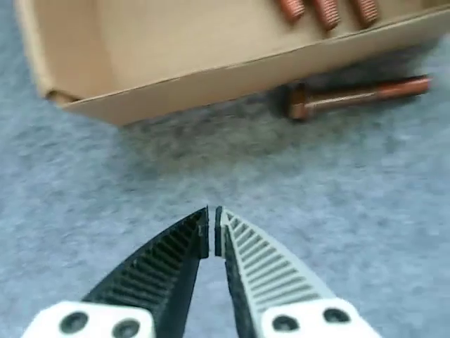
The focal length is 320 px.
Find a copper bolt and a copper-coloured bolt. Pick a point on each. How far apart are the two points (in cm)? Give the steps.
Copper bolt: at (306, 103), depth: about 15.3 cm
Copper-coloured bolt: at (364, 17), depth: about 15.6 cm
Difference in the image plane: about 5.1 cm
Depth difference = 15.6 - 15.3 = 0.3 cm
Distance = sqrt(difference in the image plane^2 + depth difference^2) = sqrt(5.1^2 + 0.3^2) = 5.1 cm
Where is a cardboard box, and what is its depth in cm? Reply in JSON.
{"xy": [117, 61], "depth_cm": 16.1}
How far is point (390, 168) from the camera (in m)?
0.17
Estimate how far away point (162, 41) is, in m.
0.16
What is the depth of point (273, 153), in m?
0.17
